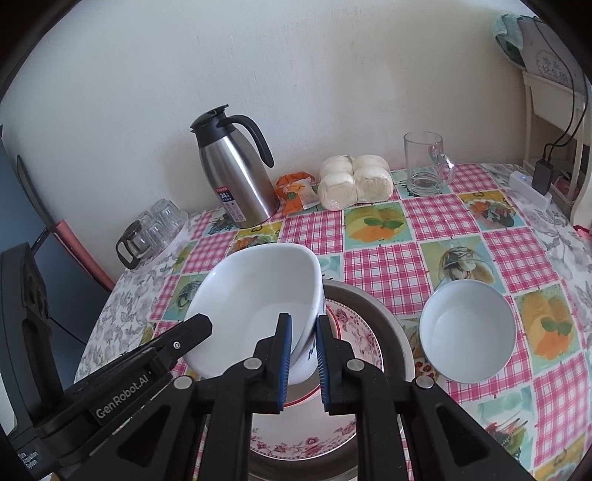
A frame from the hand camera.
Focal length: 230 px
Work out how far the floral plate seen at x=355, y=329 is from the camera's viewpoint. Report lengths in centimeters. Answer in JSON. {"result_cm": 22.6}
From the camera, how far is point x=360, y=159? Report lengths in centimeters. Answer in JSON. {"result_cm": 42.4}
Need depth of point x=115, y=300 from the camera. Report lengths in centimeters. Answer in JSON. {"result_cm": 52.9}
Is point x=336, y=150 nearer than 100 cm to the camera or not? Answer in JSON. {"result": true}
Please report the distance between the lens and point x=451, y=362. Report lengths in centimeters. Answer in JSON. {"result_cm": 18.1}
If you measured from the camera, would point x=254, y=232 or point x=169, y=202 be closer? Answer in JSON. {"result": "point x=254, y=232"}
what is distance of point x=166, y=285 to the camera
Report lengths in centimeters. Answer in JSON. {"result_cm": 47.7}
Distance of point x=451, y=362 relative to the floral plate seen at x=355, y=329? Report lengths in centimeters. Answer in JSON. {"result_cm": 11.4}
